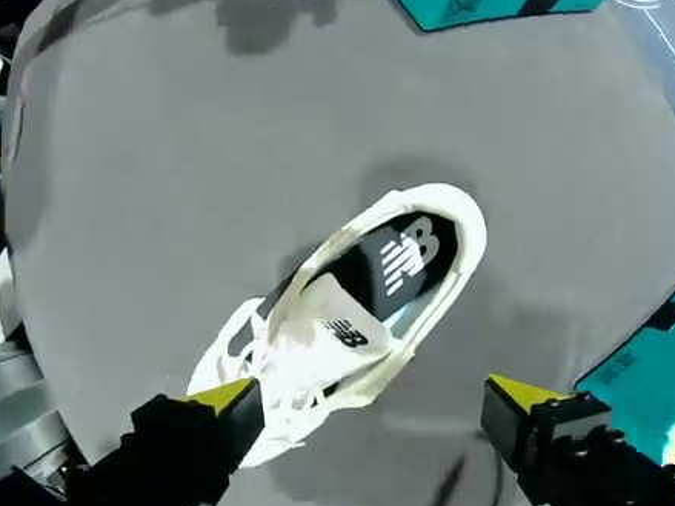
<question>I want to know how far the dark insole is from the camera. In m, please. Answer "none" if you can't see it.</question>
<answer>0.229 m</answer>
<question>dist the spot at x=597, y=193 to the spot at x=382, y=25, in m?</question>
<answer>0.284 m</answer>
